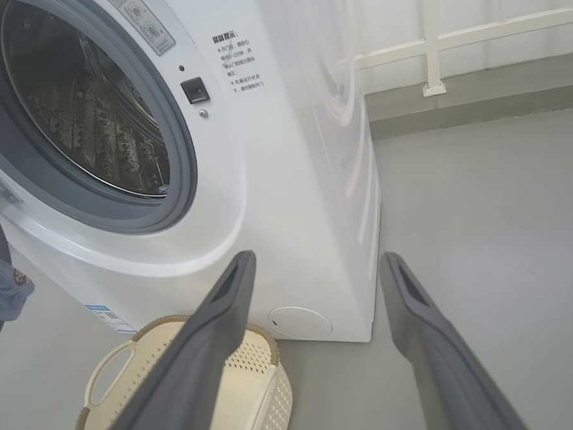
- Pick the farther one: the white railing at 477,36 or the surface at 551,238.
a) the surface at 551,238
b) the white railing at 477,36
- b
- Pick the farther one: the surface at 393,372 or the surface at 235,165.
a) the surface at 235,165
b) the surface at 393,372
- b
- Pick the farther one: the surface at 236,118 or the surface at 383,52.
a) the surface at 383,52
b) the surface at 236,118
- a
- Pick the farther one: the surface at 115,269 or the surface at 200,368.
a) the surface at 115,269
b) the surface at 200,368
- a
